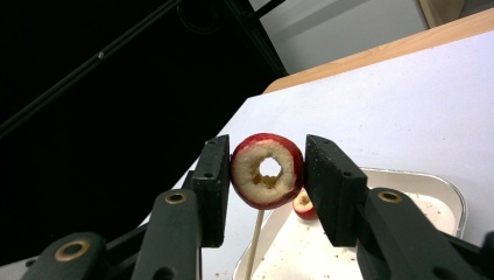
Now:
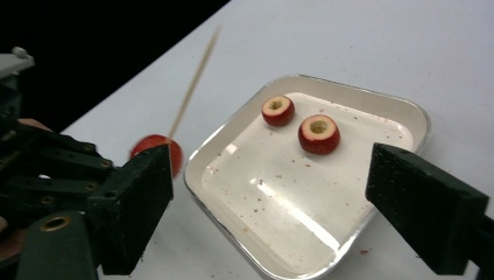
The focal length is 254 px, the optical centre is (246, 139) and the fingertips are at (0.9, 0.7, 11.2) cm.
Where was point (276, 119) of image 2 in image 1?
[309, 213]
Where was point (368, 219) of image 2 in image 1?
out of view
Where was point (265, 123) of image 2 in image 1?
[299, 219]
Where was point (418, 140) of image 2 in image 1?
[459, 215]
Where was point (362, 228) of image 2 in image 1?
out of view
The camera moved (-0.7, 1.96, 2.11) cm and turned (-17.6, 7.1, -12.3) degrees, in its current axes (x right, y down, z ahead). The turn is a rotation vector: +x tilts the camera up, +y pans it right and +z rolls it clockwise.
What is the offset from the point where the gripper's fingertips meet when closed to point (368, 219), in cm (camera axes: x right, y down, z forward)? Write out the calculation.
Match in image 1: out of view, so can't triangulate
Estimated depth ≈ 13.7 cm
Right of the camera = (x − centre x) × depth / focal length = (368 − 246) × 13.7 / 254 = 6.6 cm
Down from the camera = (y − centre y) × depth / focal length = (219 − 139) × 13.7 / 254 = 4.3 cm
Offset = (right, down, depth) − fingertips = (6.6, 4.3, 13.7) − (0.9, 0.7, 11.2) = (5.7, 3.6, 2.5) cm
Between the fingers? no
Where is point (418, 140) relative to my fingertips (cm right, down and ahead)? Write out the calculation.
Match in image 1: (459, 215)
Lens distortion: small
Corrected for the turn = (459, 215) rotated by (17.6, -7.1, 12.3) degrees = (390, 167)
Parallax in x = 390 − 418 = -28 px
Pixels from centre = 390 − 246 = 144 px
Depth = (focal length × move right − pixels from centre × move ahead) / parallax = (254 × (-0.7) − 144 × 2.11) / (-28) = (-177.8 − 303.84) / (-28) = -481.64 / (-28) = 17.2 cm
Right of the camera ≈ 11.8 cm
Down from the camera ≈ 0.1 cm
Offset = (right, down, depth) − fingertips = (11.8, 0.1, 17.2) − (0.9, 0.7, 11.2) = (10.9, -0.6, 6.0) cm
Between the fingers? no
